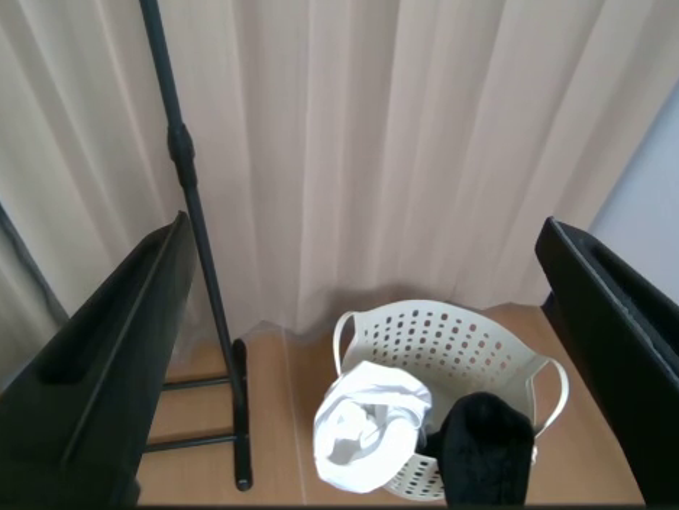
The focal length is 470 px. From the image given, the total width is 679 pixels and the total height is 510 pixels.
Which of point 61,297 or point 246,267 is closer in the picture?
point 61,297

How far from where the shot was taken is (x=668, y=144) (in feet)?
3.336

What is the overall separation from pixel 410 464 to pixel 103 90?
88.0 centimetres

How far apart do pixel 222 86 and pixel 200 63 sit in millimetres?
83

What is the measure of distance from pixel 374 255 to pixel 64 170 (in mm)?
705

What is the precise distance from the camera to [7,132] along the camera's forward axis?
2.631 feet

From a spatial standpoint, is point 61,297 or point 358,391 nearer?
point 358,391

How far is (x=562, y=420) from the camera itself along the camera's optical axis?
1287 millimetres

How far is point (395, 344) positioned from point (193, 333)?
23.13 inches

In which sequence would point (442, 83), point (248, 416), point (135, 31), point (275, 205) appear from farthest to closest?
point (248, 416) > point (275, 205) > point (442, 83) > point (135, 31)

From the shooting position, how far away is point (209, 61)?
803mm

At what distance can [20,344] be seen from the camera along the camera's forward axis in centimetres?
124.6

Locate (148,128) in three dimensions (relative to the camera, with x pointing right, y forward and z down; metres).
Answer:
(-0.360, 0.890, -0.239)

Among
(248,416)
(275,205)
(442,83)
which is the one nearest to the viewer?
(442,83)

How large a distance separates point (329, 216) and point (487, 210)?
398 mm

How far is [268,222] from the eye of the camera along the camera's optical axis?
1120mm

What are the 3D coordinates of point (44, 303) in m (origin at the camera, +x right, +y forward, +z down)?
(-0.691, 1.094, 0.114)

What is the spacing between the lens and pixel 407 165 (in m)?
1.014

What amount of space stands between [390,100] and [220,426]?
0.899 metres

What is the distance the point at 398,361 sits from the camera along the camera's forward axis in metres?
1.281

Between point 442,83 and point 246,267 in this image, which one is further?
point 246,267

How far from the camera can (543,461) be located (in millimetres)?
1205

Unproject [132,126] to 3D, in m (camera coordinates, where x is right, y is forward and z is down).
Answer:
(-0.388, 0.885, -0.241)
